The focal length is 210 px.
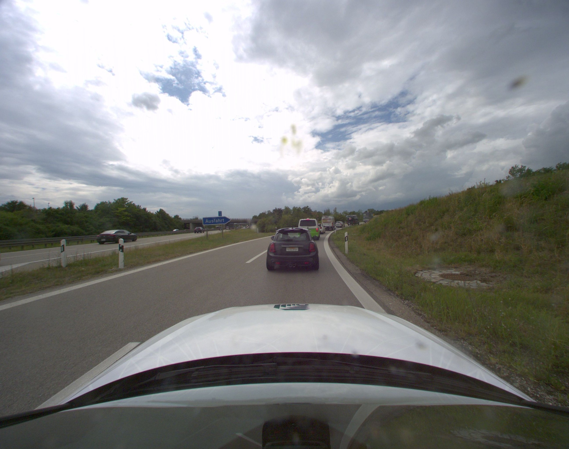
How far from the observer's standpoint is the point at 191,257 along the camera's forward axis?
33.0 ft

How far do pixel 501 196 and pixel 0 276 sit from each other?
19.1 metres

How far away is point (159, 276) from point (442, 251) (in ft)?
32.4

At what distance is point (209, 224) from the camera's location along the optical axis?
2642cm

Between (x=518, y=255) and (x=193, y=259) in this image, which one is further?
(x=193, y=259)

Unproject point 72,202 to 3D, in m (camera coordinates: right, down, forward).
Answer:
(-51.09, -4.75, 50.36)

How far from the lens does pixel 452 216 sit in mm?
11047

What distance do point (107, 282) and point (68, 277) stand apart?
1.39 metres

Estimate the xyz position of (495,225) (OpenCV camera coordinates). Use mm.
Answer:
(7476, 67, 7675)

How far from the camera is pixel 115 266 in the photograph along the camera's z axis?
7.92 m

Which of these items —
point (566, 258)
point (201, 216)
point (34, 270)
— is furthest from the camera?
point (201, 216)

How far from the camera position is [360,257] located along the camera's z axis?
8.91 meters

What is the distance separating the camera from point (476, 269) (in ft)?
20.3

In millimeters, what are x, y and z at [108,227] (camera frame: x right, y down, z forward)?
(-48010, 1058, 56904)

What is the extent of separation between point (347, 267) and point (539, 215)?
6.32m

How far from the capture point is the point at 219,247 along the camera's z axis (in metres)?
14.4

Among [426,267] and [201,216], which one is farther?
[201,216]

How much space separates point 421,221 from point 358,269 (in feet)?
30.6

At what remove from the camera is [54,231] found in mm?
42333

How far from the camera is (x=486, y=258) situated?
6.42m

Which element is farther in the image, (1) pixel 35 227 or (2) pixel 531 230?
(1) pixel 35 227

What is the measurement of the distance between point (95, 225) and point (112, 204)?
1789 centimetres

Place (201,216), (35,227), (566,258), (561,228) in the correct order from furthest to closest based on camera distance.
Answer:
(35,227) → (201,216) → (561,228) → (566,258)
